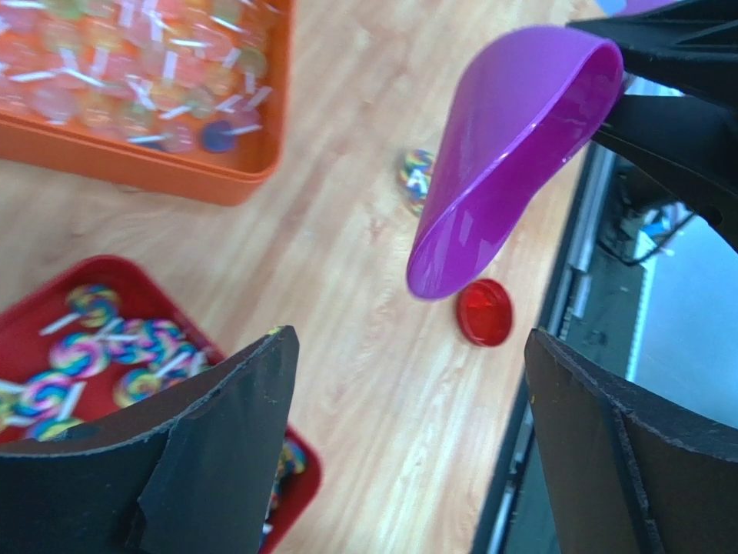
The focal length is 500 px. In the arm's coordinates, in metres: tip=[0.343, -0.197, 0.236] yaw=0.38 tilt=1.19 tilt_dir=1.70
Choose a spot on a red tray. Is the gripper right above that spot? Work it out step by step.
Red tray: at (1, 351)
Where the gripper would land: (229, 376)
Gap right in the picture ≈ -0.122 m
Gap up in the picture ≈ 0.008 m
Picture right, in the arm's axes = (cos(yaw), sin(yaw)) = (cos(0.38), sin(0.38)) = (0.929, 0.371)
Picture up, in the arm's axes = (-sin(yaw), cos(yaw)) = (-0.371, 0.929)
Move = gap right * picture right + gap up * picture up = -0.122 * (0.929, 0.371) + 0.008 * (-0.371, 0.929) = (-0.116, -0.038) m
Target = tip + move = (0.343, -0.197) + (-0.116, -0.038) = (0.227, -0.235) m
Length of the move = sqrt((-0.116)^2 + (-0.038)^2) = 0.122 m
Lined up (within 0.02 m)? 0.122 >= 0.02, so no
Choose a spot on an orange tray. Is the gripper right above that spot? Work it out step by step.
Orange tray: at (210, 178)
Where the gripper would land: (229, 376)
Gap right in the picture ≈ -0.034 m
Gap up in the picture ≈ 0.116 m
Picture right, in the arm's axes = (cos(yaw), sin(yaw)) = (cos(0.38), sin(0.38)) = (0.929, 0.371)
Picture up, in the arm's axes = (-sin(yaw), cos(yaw)) = (-0.371, 0.929)
Move = gap right * picture right + gap up * picture up = -0.034 * (0.929, 0.371) + 0.116 * (-0.371, 0.929) = (-0.075, 0.095) m
Target = tip + move = (0.343, -0.197) + (-0.075, 0.095) = (0.268, -0.102) m
Length of the move = sqrt((-0.075)^2 + 0.095^2) = 0.121 m
Lined up (within 0.02 m)? 0.121 >= 0.02, so no
